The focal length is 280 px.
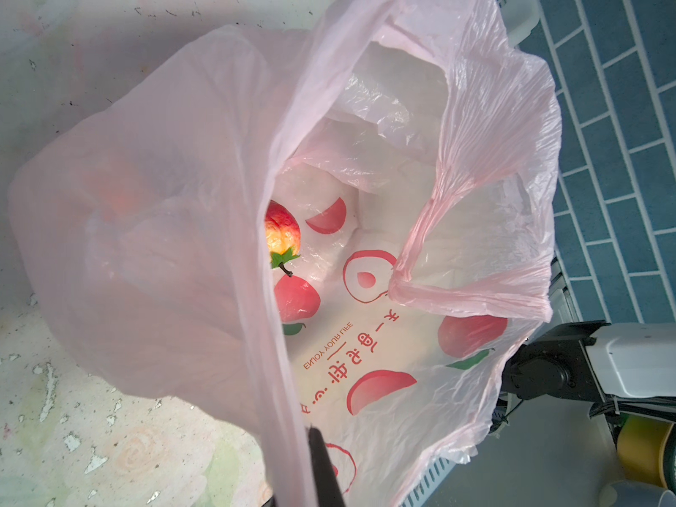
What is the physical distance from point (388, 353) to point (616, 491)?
65.5cm

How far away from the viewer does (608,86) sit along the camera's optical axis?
1.628 ft

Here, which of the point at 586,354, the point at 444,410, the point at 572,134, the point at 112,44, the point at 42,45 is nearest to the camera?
the point at 444,410

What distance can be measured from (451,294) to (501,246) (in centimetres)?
4.7

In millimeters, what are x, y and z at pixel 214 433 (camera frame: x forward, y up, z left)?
(252, -162, 118)

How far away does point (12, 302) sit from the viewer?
7.42 inches

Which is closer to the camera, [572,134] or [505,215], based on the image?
[505,215]

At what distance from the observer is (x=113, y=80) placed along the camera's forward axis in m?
0.25

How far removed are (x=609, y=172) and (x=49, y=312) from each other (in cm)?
76.4

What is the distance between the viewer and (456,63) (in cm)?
17.1

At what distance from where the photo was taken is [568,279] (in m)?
0.64

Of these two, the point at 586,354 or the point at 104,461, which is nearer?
the point at 104,461

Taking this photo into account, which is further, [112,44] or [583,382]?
[583,382]

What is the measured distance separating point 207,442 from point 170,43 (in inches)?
14.47

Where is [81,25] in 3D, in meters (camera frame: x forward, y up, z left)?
(0.238, 0.191, 0.228)

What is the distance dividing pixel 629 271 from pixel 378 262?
537 mm

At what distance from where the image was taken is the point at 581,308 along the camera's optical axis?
0.64m

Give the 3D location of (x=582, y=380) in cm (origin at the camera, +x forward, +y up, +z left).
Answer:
(32.1, -12.5, -25.3)

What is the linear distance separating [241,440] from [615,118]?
2.233 ft

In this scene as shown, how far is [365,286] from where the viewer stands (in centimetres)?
29.9

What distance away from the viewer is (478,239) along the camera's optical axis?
0.740 feet

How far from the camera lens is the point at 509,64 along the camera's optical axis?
0.18 m

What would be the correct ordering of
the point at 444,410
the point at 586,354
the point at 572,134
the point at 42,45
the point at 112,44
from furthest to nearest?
the point at 572,134, the point at 586,354, the point at 112,44, the point at 42,45, the point at 444,410
